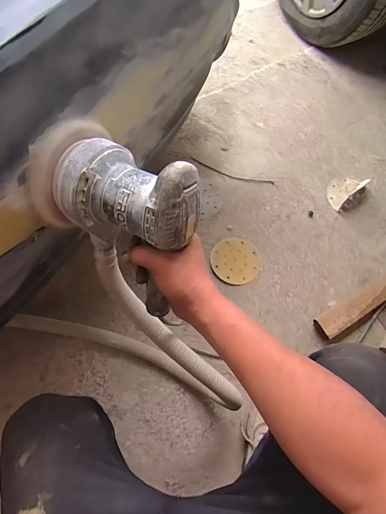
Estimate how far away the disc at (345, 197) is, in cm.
100.4
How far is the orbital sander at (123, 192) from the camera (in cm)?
40.5
